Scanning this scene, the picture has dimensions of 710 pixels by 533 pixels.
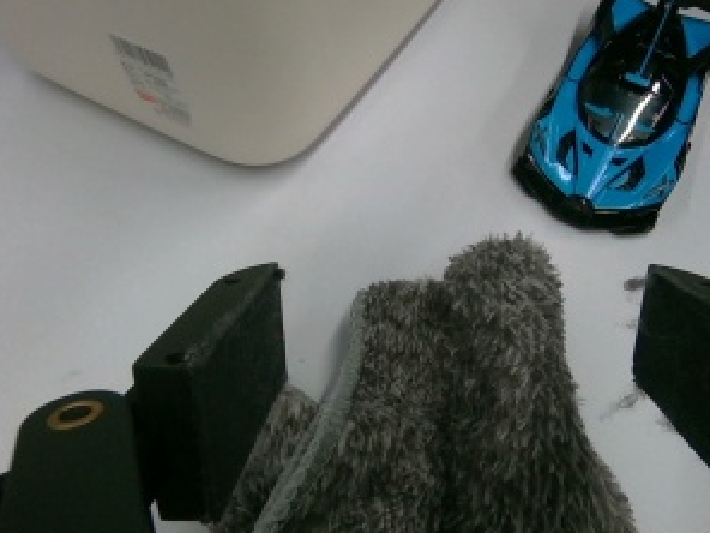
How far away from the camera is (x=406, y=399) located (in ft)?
0.531

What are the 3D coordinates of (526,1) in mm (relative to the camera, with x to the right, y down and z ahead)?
(104, -161, 303)

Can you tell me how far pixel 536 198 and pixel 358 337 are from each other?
0.368 feet

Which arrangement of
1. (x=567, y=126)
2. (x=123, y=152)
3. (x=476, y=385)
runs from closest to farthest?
(x=476, y=385)
(x=567, y=126)
(x=123, y=152)

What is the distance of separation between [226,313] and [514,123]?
8.43 inches

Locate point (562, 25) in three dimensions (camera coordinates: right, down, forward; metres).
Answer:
(0.121, -0.141, 0.291)

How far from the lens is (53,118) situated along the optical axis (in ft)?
0.869

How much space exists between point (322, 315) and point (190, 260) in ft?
0.198

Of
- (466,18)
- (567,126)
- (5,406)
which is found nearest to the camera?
(5,406)

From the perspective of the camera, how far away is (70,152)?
0.254 m

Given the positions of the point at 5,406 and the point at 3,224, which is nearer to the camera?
the point at 5,406

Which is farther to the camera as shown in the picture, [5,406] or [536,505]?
[5,406]

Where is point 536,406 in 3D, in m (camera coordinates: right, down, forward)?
(0.042, 0.033, 0.118)

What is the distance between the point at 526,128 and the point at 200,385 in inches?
8.95

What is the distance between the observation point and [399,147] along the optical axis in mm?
249

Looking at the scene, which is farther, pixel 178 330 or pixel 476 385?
pixel 476 385

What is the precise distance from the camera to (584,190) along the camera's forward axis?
8.35 inches

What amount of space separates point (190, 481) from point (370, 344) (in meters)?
0.108

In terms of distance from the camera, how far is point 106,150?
0.254 meters

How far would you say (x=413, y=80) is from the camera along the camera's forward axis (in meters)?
0.271

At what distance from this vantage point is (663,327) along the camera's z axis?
88 mm

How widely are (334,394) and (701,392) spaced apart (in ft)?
0.318

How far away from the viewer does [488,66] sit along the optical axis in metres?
0.275
